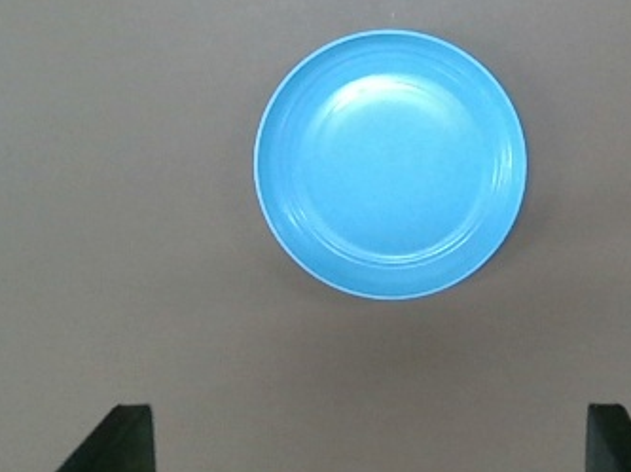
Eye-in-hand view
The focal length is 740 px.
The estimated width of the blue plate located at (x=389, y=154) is 20 centimeters.
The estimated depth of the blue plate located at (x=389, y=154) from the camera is 55 centimeters.
